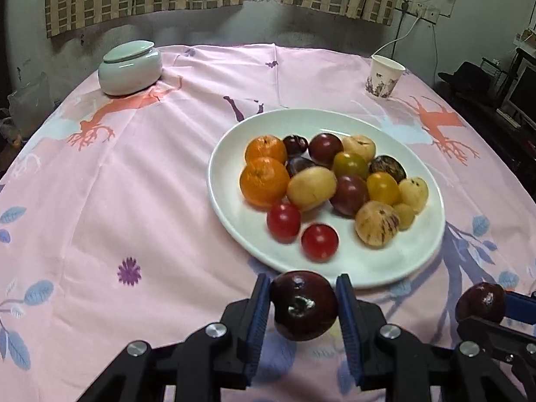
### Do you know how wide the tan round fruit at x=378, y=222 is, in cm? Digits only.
4.1

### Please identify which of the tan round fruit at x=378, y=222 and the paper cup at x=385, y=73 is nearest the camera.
tan round fruit

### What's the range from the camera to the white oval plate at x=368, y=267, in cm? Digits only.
23.3

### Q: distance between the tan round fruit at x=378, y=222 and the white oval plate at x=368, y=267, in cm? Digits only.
4.2

